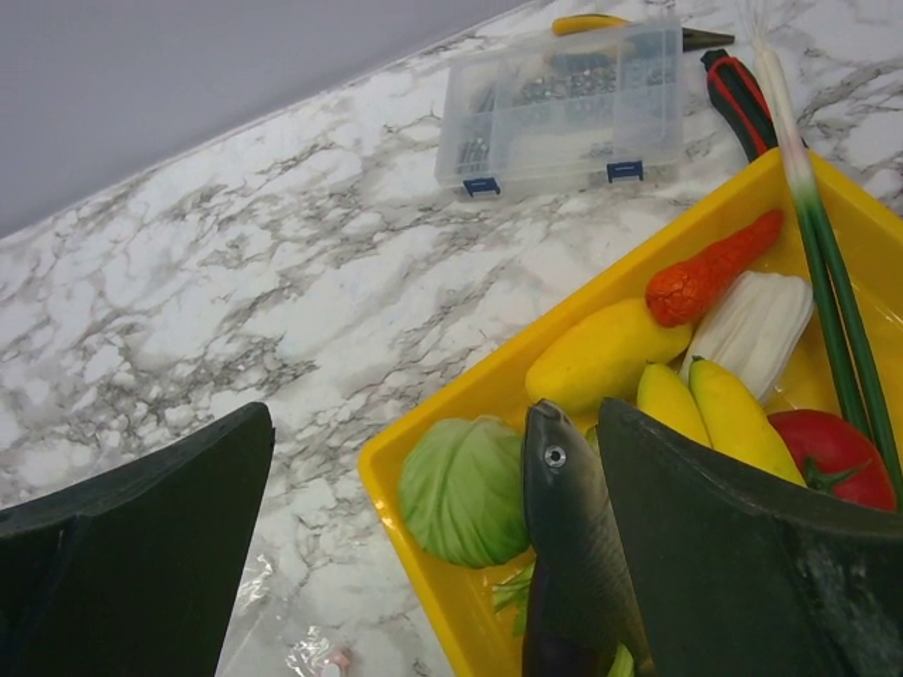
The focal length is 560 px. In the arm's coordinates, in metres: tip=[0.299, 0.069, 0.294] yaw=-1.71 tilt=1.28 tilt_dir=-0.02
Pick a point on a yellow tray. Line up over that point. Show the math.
Yellow tray: pixel (481, 648)
Where the gripper would land: (545, 479)
Error right in the image: about -0.073 m
Error up in the image: about -0.088 m
Image right, in the arm's axes = (cos(yaw), sin(yaw)) = (cos(-1.71), sin(-1.71)) = (-0.139, -0.990)
Image up, in the arm's axes = (-sin(yaw), cos(yaw)) = (0.990, -0.139)
Move = error right * image right + error up * image up = -0.073 * (-0.139, -0.990) + (-0.088) * (0.990, -0.139) = (-0.077, 0.085) m
New position = tip + move = (0.299, 0.069) + (-0.077, 0.085) = (0.222, 0.154) m
Distance to move = sqrt((-0.077)^2 + 0.085^2) = 0.115 m
Lined up to begin with (within 0.02 m)? 0.115 >= 0.02, so no
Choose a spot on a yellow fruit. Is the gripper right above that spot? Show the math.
Yellow fruit: pixel (597, 360)
Where the gripper would land: (545, 479)
Error right in the image: about 0.022 m
Error up in the image: about 0.087 m
Image right, in the arm's axes = (cos(yaw), sin(yaw)) = (cos(-1.71), sin(-1.71)) = (-0.139, -0.990)
Image up, in the arm's axes = (-sin(yaw), cos(yaw)) = (0.990, -0.139)
Move = error right * image right + error up * image up = 0.022 * (-0.139, -0.990) + 0.087 * (0.990, -0.139) = (0.083, -0.034) m
New position = tip + move = (0.299, 0.069) + (0.083, -0.034) = (0.382, 0.035) m
Distance to move = sqrt(0.083^2 + (-0.034)^2) = 0.090 m
Lined up (within 0.02 m)? 0.090 >= 0.02, so no
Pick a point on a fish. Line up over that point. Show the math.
Fish: pixel (584, 607)
Where the gripper would land: (545, 479)
Error right in the image: about 0.006 m
Error up in the image: about -0.059 m
Image right, in the arm's axes = (cos(yaw), sin(yaw)) = (cos(-1.71), sin(-1.71)) = (-0.139, -0.990)
Image up, in the arm's axes = (-sin(yaw), cos(yaw)) = (0.990, -0.139)
Move = error right * image right + error up * image up = 0.006 * (-0.139, -0.990) + (-0.059) * (0.990, -0.139) = (-0.059, 0.002) m
New position = tip + move = (0.299, 0.069) + (-0.059, 0.002) = (0.240, 0.071) m
Distance to move = sqrt((-0.059)^2 + 0.002^2) = 0.059 m
Lined up to begin with (within 0.02 m)? 0.059 >= 0.02, so no
